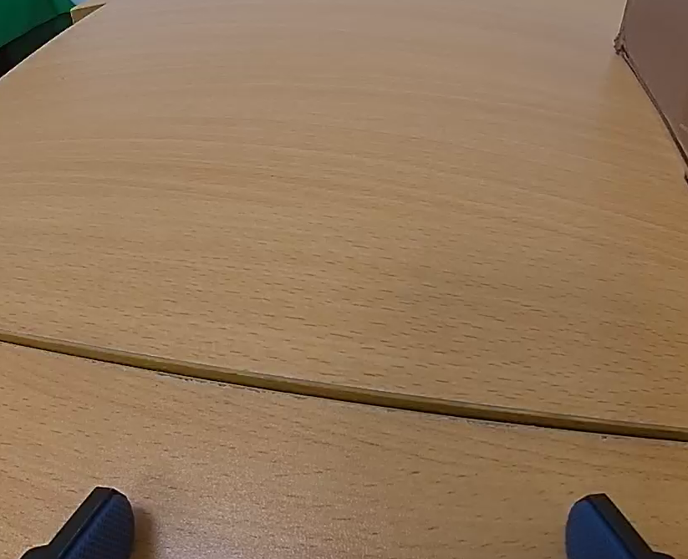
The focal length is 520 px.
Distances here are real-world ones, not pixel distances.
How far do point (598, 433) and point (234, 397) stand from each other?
0.090m

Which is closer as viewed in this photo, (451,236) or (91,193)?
(451,236)

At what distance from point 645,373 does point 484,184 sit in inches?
3.41

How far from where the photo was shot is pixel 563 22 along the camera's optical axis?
33.6 centimetres

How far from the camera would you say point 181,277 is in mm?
146

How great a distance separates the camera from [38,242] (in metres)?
0.161

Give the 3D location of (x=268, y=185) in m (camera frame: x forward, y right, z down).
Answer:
(0.176, -0.026, -0.033)

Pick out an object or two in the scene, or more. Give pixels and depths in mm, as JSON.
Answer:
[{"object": "wooden table", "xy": [309, 200], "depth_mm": 169}]

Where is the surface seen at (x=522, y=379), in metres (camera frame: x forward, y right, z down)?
(0.120, 0.044, 0.024)

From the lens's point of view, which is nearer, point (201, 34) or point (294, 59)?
point (294, 59)

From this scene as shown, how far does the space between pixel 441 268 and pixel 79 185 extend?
14.3 centimetres

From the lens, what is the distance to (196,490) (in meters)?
0.103

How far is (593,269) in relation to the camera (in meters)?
0.148

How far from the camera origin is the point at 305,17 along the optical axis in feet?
1.017

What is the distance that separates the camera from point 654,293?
0.142 metres

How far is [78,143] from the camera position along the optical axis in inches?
8.18

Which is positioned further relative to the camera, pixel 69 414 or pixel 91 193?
pixel 91 193

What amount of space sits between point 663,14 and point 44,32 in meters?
0.937
